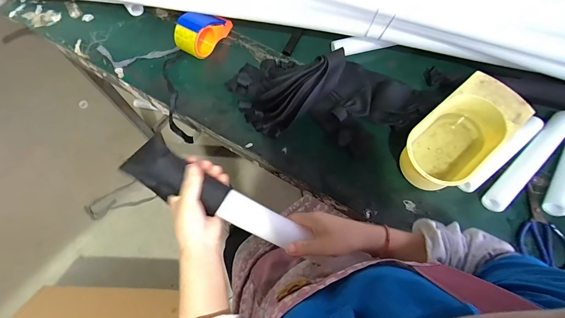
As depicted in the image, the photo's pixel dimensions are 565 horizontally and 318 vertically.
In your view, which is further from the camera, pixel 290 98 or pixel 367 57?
pixel 367 57

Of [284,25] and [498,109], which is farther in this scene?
[284,25]

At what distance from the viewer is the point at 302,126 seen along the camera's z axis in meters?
0.714

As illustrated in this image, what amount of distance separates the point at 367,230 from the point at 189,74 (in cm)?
62.8

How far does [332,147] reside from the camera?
0.702 meters

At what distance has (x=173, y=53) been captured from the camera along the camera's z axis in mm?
830

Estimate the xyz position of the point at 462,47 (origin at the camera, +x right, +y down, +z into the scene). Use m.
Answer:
(0.449, -0.279, 0.745)

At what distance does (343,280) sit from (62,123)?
1.820 m

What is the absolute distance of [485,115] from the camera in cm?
68.9

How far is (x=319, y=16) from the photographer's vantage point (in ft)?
2.686

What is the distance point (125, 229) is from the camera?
135.9 centimetres

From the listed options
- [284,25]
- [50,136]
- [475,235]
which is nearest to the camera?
[475,235]

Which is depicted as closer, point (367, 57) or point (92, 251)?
point (367, 57)

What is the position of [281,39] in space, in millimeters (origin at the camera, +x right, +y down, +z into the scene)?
(-2, -352, 877)

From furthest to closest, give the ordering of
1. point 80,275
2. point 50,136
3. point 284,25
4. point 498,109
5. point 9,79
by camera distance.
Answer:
point 9,79 → point 50,136 → point 80,275 → point 284,25 → point 498,109

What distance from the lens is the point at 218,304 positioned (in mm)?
405

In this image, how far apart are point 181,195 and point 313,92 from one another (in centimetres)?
41.3

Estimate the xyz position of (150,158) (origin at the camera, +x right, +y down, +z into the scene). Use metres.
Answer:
(-0.189, -0.001, 0.430)

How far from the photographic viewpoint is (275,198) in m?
1.368

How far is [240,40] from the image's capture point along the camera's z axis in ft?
2.821

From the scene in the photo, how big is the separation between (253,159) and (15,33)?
7.009 ft

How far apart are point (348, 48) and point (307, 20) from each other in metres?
0.144

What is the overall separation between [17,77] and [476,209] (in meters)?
2.421
